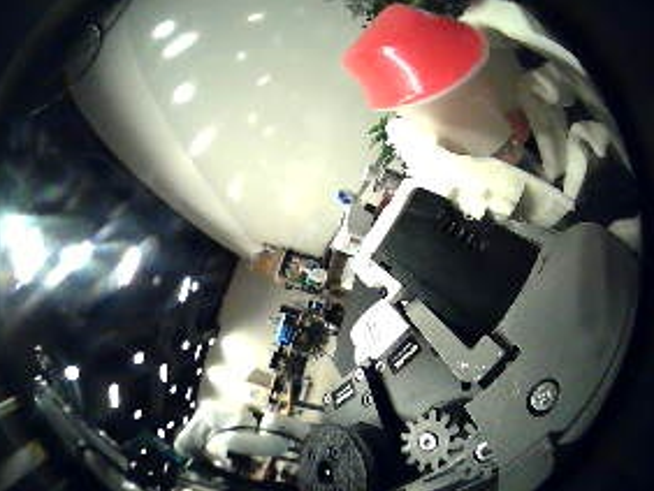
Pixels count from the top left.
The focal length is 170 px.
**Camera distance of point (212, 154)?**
Roughly 981 millimeters.

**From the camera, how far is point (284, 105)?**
Roughly 598 millimeters.

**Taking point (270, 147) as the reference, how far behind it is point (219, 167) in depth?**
Roughly 271 millimeters.

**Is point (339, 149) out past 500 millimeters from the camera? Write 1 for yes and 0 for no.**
1

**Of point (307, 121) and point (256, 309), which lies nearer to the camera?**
Point (307, 121).

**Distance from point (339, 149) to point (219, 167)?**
Roughly 944 millimeters.

